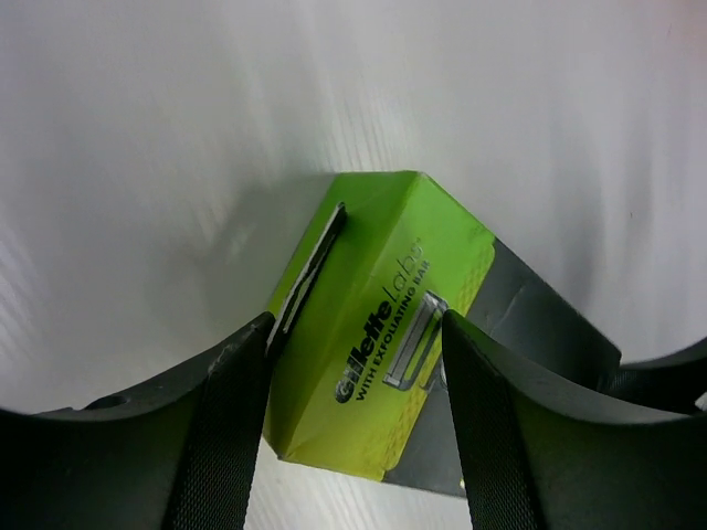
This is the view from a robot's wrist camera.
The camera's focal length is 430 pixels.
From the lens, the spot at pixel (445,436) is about 165 millimetres away.
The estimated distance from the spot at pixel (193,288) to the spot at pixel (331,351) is 60 millimetres.
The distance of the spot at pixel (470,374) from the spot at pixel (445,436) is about 69 millimetres.
